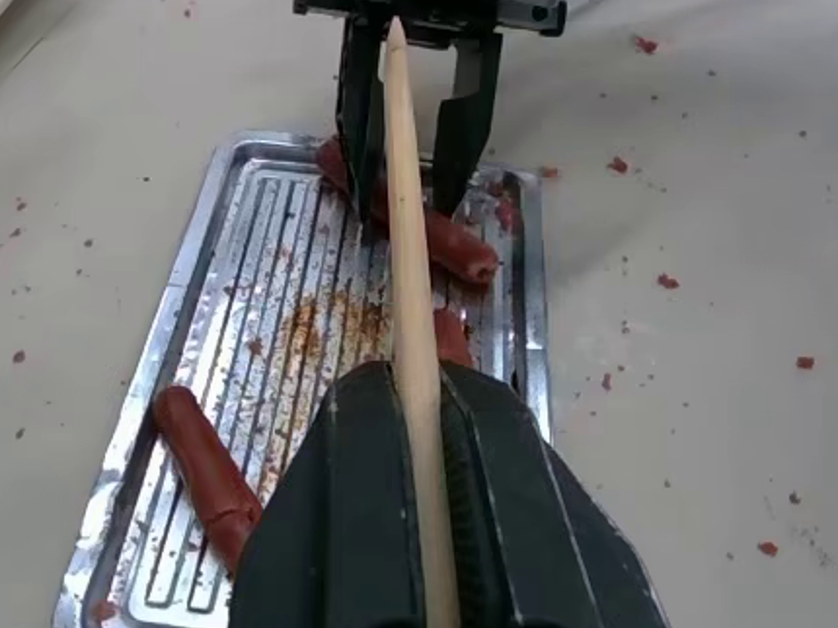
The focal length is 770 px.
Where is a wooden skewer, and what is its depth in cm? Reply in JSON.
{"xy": [418, 373], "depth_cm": 8.7}
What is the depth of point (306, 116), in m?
0.358
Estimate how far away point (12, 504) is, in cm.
24.5
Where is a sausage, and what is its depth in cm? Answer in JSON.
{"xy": [227, 508], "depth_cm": 22.6}
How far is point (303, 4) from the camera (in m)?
0.306
